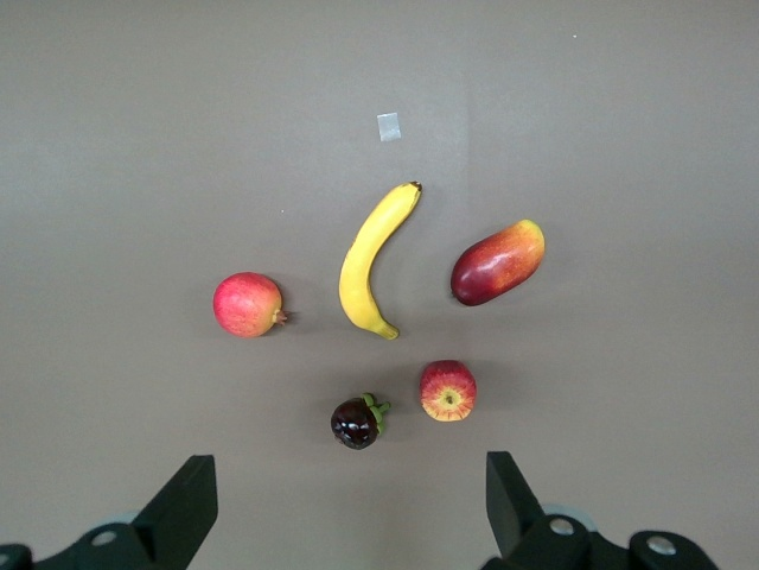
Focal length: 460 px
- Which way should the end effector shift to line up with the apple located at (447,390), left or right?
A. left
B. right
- B
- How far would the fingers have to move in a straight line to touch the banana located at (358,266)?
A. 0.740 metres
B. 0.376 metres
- B
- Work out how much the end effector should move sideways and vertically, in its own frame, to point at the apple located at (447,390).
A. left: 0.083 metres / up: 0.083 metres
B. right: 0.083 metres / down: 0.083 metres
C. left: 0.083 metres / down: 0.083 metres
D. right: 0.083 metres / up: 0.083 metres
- B
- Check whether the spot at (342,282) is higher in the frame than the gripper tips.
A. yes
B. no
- A
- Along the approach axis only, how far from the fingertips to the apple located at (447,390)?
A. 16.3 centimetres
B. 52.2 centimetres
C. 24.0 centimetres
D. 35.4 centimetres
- D
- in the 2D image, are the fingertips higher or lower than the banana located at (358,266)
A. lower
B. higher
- A
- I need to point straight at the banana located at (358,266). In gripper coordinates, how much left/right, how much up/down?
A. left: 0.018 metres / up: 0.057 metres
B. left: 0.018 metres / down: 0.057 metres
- A
